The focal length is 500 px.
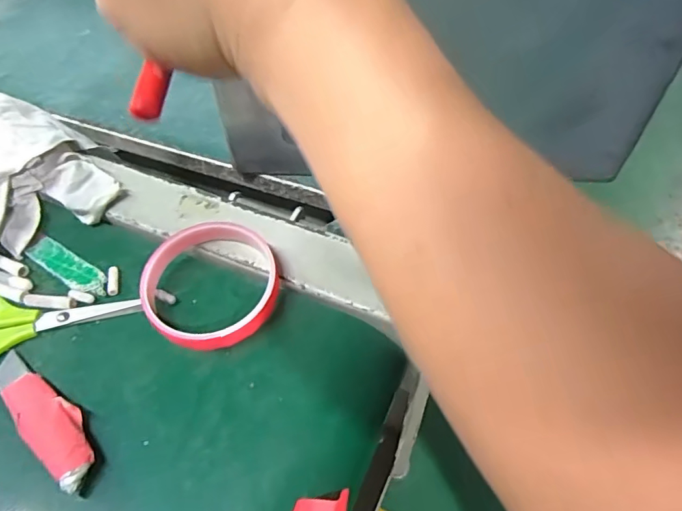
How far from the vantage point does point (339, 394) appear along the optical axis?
0.286 m

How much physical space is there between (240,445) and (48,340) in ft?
0.477

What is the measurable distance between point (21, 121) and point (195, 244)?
18.7 cm

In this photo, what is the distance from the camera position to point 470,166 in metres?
0.104

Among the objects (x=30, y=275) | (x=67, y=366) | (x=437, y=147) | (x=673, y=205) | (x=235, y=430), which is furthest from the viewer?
(x=673, y=205)

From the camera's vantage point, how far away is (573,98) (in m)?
0.333

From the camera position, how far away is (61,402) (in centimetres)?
27.5

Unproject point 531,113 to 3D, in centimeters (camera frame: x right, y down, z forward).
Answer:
(13.2, -9.8, 34.2)

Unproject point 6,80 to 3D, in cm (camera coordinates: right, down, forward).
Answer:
(-33.8, -17.7, 50.1)

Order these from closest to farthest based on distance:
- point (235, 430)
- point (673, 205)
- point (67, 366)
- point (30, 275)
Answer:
point (235, 430), point (67, 366), point (30, 275), point (673, 205)

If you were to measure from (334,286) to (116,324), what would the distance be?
5.54 inches

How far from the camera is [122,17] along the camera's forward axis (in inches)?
5.80

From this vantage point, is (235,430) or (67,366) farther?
(67,366)

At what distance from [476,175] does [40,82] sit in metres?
0.537

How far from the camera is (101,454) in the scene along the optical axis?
26.7 cm

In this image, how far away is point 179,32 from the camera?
0.145 metres

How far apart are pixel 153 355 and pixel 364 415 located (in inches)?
5.17

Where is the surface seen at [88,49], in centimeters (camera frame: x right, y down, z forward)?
(-27.4, -22.5, 53.9)

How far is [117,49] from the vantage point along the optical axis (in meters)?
0.538

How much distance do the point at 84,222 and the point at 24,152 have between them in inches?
2.62

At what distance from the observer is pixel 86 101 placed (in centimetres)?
47.6

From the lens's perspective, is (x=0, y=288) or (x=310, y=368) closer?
(x=310, y=368)

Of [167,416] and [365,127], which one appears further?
[167,416]
